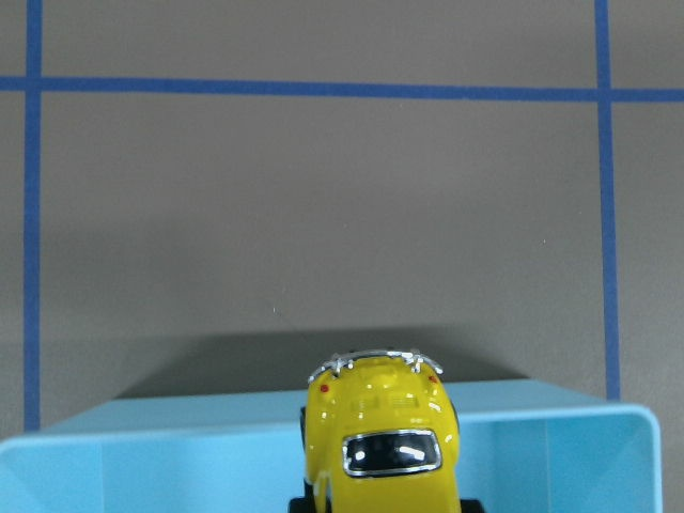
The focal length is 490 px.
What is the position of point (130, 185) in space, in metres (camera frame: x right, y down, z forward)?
(-0.144, -0.047, 0.336)

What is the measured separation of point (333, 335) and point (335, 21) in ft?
0.722

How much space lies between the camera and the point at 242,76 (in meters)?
0.342

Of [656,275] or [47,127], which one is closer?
[47,127]

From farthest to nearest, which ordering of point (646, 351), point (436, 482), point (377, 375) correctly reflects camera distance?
point (646, 351)
point (377, 375)
point (436, 482)

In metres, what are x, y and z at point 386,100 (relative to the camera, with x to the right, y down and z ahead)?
(0.031, -0.109, 0.349)

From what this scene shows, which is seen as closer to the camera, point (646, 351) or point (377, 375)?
point (377, 375)

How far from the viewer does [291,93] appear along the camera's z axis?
0.344 meters

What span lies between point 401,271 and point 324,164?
0.093m

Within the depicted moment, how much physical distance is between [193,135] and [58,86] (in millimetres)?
97

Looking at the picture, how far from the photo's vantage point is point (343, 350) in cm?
34.3

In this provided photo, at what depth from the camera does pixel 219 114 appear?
34.0 centimetres

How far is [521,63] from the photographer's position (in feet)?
1.167

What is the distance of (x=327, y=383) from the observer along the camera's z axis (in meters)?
0.160

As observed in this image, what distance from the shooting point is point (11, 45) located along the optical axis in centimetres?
33.2

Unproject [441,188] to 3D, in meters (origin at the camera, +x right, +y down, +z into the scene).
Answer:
(0.071, -0.047, 0.350)

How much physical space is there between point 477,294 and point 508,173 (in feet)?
0.294

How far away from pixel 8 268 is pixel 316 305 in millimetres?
208

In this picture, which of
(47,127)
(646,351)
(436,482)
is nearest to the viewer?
(436,482)

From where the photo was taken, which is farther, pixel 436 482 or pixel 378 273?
pixel 378 273

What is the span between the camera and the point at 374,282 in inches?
13.60

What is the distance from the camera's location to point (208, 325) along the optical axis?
33.7 centimetres

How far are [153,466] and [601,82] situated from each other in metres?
0.416
